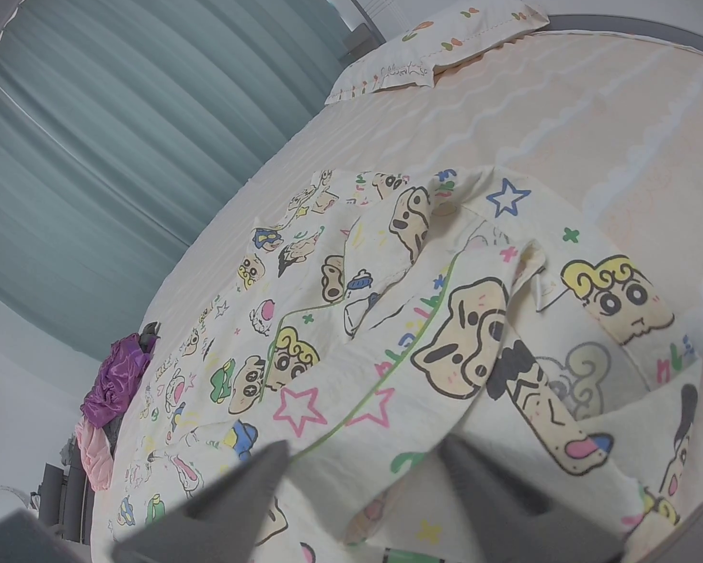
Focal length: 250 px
- Between the point at (x=278, y=168) and the point at (x=549, y=158), what's closest to the camera?
[1] the point at (x=549, y=158) [2] the point at (x=278, y=168)
- [1]
- camera to the point at (x=481, y=149) distance pls
[1] 33 cm [2] 18 cm
- [2]
- From the camera's point of view, is the point at (x=177, y=221) more than 80 cm away?
[1] No [2] Yes
- [2]
